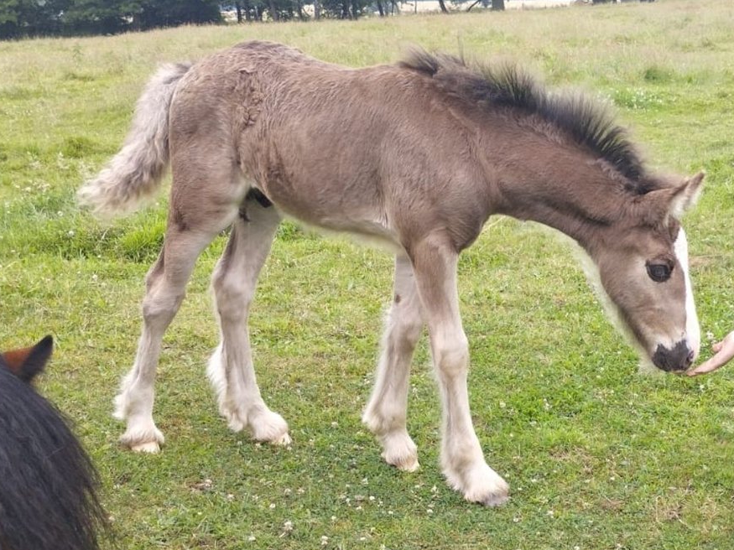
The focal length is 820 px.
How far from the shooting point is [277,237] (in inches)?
297

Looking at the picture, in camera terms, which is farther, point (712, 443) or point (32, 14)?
point (32, 14)

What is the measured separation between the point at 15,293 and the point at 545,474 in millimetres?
4227

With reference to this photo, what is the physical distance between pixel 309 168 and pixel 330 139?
6.9 inches

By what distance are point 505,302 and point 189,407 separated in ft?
8.43

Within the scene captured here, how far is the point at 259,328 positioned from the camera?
5859mm

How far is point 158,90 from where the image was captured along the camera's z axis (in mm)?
4581

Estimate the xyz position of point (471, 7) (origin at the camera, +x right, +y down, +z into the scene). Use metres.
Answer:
(3.82, -9.80, 29.90)

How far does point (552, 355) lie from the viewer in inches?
211

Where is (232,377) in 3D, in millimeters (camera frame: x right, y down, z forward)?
(-733, 561, 4511)

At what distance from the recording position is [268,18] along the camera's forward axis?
24.6m

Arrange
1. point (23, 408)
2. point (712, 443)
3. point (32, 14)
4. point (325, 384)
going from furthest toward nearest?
point (32, 14) > point (325, 384) > point (712, 443) > point (23, 408)

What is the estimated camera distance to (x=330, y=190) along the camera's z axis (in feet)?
13.1

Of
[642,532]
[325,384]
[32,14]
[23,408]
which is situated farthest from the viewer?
[32,14]

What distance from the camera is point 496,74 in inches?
153

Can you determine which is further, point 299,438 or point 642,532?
point 299,438

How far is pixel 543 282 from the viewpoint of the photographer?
257 inches

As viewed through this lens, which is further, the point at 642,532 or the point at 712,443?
the point at 712,443

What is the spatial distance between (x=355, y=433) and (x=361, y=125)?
1.70m

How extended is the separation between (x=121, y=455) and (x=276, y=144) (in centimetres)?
176

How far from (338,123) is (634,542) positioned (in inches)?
90.8

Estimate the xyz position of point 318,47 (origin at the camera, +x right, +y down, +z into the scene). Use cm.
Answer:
(-96, -450, 1612)

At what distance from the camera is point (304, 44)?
16682mm
